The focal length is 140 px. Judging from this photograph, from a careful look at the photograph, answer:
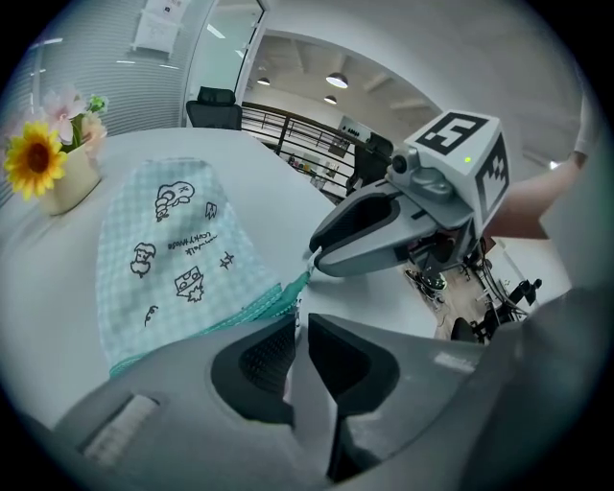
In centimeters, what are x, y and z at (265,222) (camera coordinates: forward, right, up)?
(18.5, -5.2, 3.0)

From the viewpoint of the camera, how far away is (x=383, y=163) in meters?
1.33

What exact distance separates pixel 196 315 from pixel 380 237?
0.477ft

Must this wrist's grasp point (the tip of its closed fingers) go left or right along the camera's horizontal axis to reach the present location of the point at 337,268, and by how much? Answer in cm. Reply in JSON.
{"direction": "right", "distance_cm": 2.0}

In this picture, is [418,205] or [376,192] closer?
[418,205]

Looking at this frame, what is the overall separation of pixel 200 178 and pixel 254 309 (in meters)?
0.13

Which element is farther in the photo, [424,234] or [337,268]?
[337,268]

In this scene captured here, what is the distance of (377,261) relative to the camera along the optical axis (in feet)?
0.36

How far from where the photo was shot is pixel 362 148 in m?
1.41

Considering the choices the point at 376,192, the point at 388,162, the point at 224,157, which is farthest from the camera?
the point at 388,162

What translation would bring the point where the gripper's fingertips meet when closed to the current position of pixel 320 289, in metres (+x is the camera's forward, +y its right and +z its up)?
(0.032, 0.008, 0.009)

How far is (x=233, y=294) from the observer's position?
9.6 cm

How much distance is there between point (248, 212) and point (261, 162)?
9.59 inches

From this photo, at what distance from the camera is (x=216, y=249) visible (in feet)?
0.37

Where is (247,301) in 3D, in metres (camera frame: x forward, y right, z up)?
(0.097, -0.041, -0.041)

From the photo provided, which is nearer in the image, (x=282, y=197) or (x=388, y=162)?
(x=282, y=197)

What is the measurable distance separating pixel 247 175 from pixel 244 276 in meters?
0.24

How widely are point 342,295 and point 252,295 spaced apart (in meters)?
0.09

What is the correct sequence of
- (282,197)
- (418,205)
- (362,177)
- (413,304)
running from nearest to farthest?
(418,205)
(413,304)
(282,197)
(362,177)

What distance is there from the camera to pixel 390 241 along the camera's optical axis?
0.10 m

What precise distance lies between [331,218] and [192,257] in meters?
0.14

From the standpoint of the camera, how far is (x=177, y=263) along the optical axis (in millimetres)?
91

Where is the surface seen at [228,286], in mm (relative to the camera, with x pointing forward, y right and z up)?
(98, -57, -31)

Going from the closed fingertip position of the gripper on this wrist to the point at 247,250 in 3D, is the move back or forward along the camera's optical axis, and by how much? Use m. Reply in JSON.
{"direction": "forward", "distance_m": 0.021}

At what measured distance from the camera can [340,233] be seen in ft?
0.52

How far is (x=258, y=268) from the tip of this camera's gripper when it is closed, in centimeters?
6.0

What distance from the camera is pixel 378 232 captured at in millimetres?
109
